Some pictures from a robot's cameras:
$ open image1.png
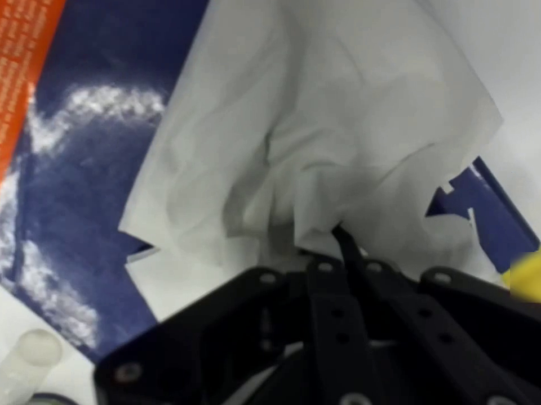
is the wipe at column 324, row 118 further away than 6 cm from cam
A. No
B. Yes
B
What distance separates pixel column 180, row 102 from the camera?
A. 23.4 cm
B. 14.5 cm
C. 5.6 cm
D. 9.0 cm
B
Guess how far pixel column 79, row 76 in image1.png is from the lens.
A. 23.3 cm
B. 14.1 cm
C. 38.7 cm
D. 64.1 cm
B
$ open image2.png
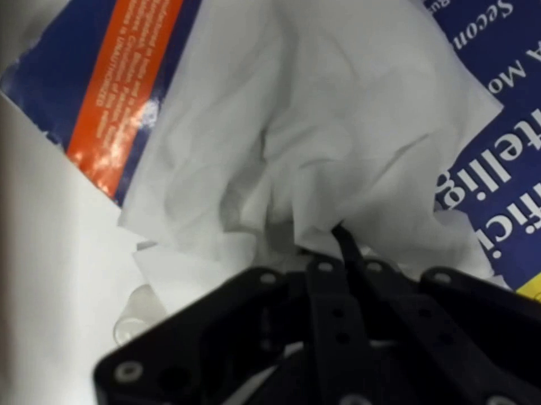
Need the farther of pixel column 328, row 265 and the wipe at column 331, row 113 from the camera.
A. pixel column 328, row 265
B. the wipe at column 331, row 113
B
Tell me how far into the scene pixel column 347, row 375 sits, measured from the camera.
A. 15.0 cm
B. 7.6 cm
B
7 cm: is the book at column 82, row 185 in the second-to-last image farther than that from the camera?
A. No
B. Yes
B
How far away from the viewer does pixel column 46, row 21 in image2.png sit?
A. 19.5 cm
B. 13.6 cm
A
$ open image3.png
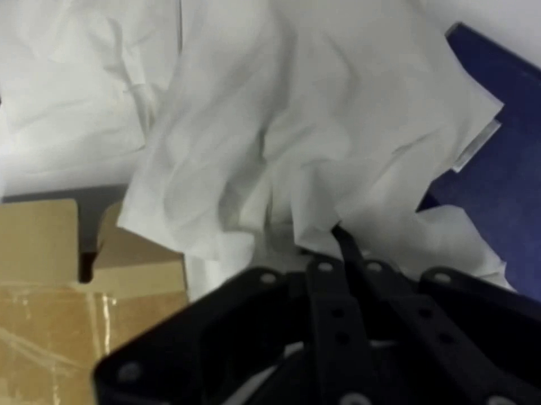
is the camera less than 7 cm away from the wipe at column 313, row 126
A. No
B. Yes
A
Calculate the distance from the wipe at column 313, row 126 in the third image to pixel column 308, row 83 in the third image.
1.6 cm
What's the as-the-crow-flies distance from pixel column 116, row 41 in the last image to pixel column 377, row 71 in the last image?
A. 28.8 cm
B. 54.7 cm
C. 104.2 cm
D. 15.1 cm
D
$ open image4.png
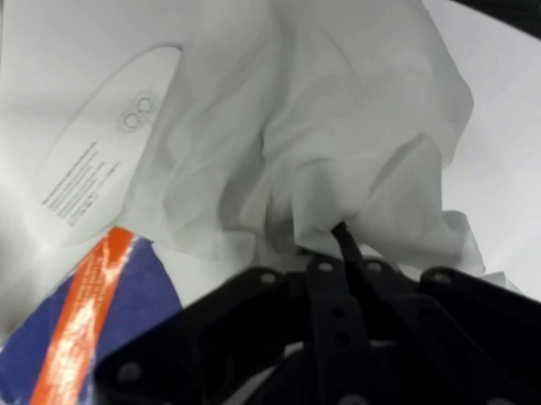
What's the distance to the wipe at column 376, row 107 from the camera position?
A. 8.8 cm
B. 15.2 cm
B
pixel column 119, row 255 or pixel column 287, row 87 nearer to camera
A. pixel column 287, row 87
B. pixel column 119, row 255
A
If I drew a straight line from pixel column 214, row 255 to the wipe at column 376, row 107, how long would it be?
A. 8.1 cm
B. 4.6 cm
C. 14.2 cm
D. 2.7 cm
A
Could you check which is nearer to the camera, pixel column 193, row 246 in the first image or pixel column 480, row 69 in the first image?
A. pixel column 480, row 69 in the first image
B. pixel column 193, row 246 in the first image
B
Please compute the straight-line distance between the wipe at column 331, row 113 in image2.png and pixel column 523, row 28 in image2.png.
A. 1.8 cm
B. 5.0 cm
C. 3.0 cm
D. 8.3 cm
D
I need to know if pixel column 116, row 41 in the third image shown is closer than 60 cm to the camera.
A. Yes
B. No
A
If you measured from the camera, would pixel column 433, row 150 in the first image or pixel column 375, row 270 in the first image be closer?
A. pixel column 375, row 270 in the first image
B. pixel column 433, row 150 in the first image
A
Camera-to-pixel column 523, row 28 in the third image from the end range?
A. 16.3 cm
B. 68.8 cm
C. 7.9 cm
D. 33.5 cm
A
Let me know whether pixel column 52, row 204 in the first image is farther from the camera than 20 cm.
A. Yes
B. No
B
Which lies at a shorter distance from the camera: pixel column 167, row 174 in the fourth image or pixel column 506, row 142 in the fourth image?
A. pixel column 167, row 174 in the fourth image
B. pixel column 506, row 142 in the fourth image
A
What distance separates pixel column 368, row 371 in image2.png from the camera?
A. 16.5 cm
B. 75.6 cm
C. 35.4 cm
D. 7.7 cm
D
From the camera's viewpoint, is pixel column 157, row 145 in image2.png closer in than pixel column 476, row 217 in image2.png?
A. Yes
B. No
A
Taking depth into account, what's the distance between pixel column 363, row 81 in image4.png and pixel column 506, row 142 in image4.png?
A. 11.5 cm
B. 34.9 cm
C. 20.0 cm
C
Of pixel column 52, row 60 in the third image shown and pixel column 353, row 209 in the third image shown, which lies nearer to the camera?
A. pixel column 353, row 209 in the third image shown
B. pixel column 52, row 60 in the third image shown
A
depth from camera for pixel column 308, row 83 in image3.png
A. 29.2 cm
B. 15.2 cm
B
